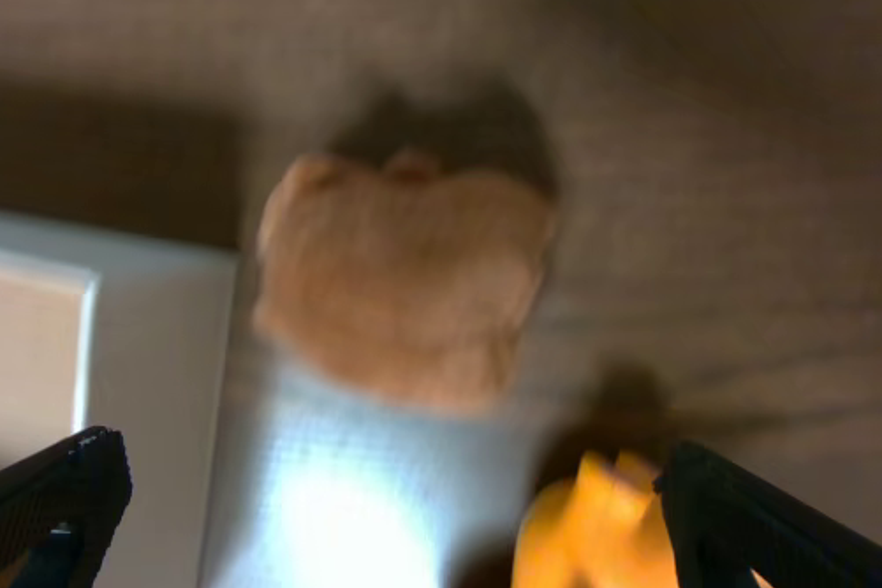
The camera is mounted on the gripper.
Input: I need to line up with the brown plush. How far sideways?
Output: right by 0.3 cm
Input: Tool tip moves 20 cm along its heading. Still short of the brown plush afterwards?
A) No
B) Yes
Output: A
